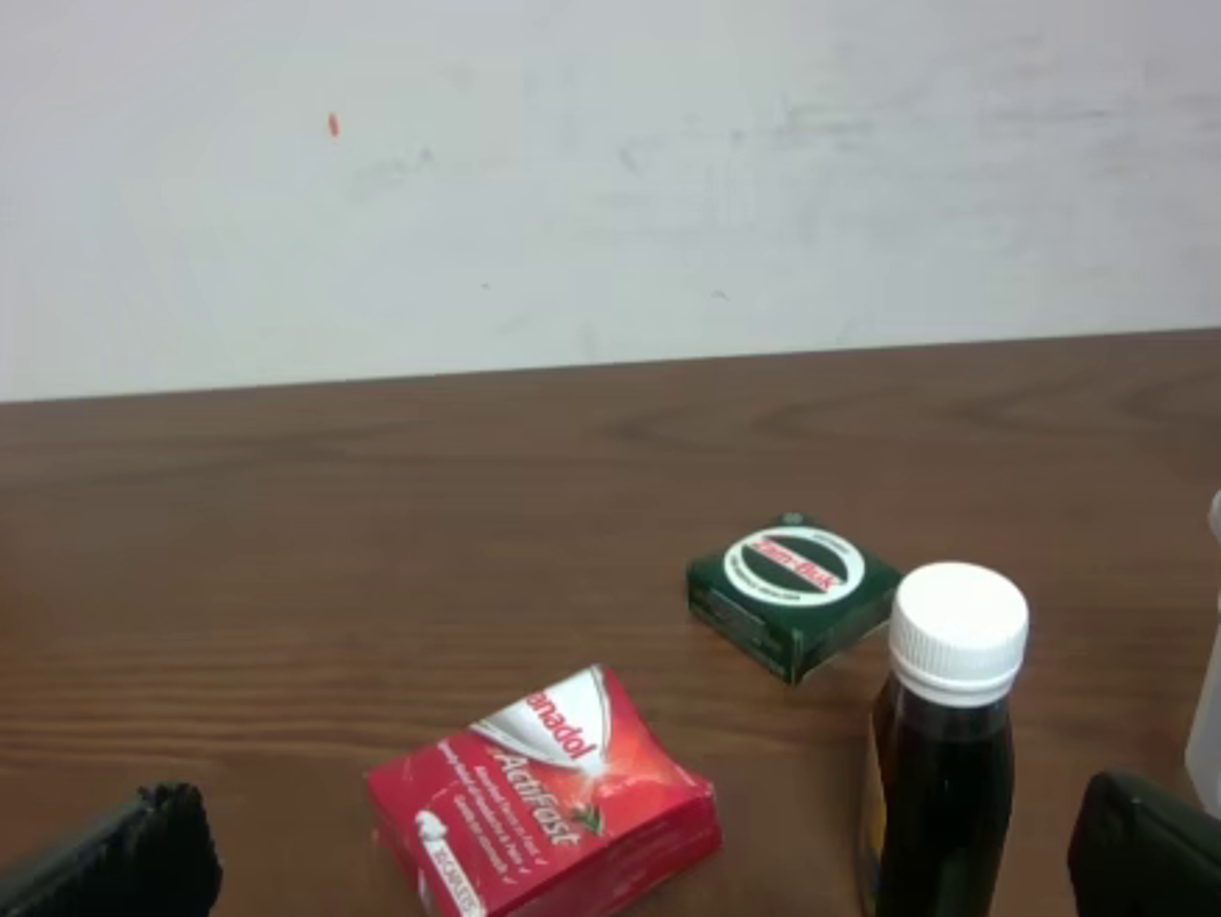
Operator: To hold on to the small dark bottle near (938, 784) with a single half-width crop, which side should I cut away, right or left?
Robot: Left.
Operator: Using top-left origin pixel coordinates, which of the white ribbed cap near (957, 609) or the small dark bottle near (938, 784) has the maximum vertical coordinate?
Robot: The small dark bottle.
